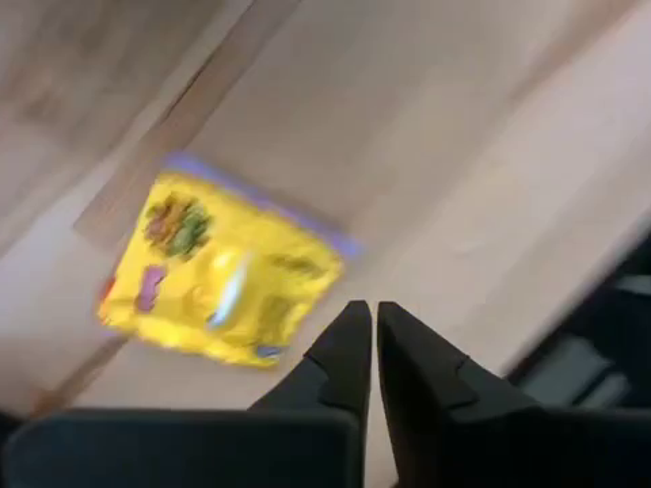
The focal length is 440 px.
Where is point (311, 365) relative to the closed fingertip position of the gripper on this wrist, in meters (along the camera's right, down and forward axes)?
(-0.015, 0.000, -0.038)

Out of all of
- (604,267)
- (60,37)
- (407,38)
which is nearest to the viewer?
(60,37)

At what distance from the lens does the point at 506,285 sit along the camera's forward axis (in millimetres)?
225

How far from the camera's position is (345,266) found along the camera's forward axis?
0.196 metres

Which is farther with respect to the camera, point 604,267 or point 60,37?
point 604,267

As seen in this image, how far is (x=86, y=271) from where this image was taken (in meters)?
0.168

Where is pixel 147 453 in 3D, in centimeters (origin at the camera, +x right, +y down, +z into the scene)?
(-1.4, 1.7, 3.5)

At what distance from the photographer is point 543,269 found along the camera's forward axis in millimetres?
227

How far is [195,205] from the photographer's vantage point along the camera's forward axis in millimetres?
159

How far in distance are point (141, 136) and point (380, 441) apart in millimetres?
201

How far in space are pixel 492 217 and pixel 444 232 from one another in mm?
26

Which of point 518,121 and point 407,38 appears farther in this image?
point 518,121

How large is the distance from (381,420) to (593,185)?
0.544ft

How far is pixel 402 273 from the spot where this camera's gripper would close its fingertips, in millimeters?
99

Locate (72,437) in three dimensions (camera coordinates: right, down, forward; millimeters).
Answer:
(-20, 15, 34)

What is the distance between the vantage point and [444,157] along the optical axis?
187 mm

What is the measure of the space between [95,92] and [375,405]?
0.636ft

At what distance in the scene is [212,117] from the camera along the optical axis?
0.158 metres

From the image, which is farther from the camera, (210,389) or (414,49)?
(210,389)

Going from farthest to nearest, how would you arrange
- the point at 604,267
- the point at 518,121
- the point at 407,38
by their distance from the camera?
the point at 604,267 > the point at 518,121 > the point at 407,38

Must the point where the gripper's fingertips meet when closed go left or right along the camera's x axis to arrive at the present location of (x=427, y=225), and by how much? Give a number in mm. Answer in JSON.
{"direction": "right", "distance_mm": 34}

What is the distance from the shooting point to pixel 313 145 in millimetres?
171

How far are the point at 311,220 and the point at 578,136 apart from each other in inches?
5.16

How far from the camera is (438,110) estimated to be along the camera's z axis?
17.8 centimetres

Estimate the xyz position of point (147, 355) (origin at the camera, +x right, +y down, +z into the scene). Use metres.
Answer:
(-0.076, 0.048, 0.188)

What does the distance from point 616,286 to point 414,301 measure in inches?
5.05

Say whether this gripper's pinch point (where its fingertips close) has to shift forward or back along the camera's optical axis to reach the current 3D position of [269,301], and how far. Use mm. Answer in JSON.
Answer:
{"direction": "forward", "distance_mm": 67}
